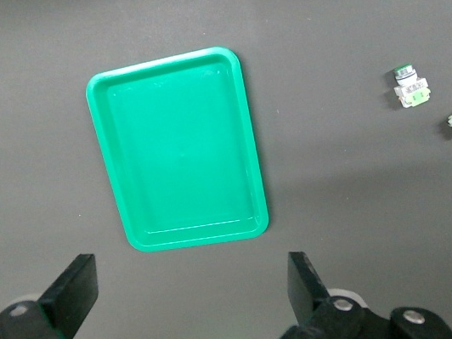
the green tray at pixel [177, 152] ahead of fingertips along the gripper's pointing direction: 427 millimeters
the green tray left/right of gripper: left
required vertical gripper shift to the green tray, wrist frame: up by 22 millimeters
